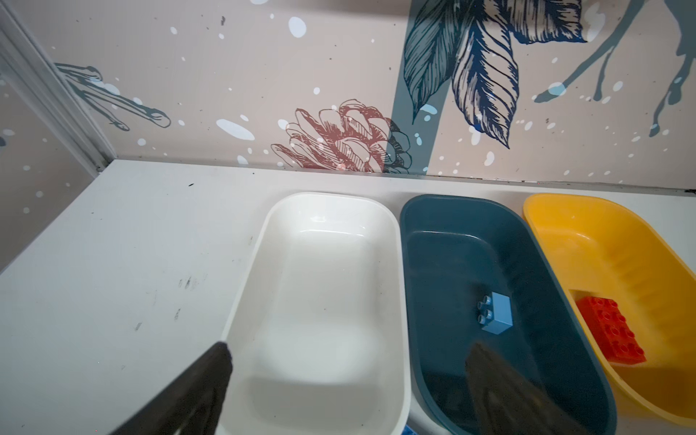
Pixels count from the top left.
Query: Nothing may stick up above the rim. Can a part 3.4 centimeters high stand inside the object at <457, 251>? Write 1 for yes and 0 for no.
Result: 1
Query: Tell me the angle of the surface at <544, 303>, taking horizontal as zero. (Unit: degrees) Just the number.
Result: 84
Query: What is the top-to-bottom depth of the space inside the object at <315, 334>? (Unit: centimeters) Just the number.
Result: 6.3
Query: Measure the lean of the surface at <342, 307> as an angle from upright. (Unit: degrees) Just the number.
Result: 89
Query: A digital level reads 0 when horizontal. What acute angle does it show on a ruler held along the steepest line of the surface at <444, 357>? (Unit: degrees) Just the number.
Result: 3
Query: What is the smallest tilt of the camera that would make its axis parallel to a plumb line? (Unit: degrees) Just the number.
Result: 40
